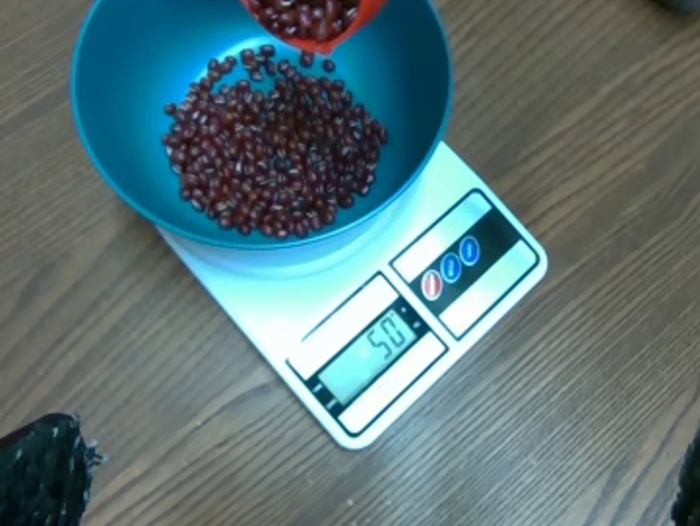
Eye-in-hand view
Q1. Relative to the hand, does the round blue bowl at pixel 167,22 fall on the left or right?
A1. Left.

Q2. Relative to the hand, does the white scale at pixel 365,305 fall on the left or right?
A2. Left.

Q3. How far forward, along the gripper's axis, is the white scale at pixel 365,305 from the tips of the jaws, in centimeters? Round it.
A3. 21cm.

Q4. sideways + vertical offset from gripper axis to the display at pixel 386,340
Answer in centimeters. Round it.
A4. Left by 1cm, down by 12cm.

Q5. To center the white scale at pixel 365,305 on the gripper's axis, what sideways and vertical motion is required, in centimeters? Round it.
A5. Left by 2cm, down by 11cm.

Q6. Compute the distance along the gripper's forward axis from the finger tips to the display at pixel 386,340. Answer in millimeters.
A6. 198mm.

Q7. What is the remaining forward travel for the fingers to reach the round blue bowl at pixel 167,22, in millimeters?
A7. 261mm.

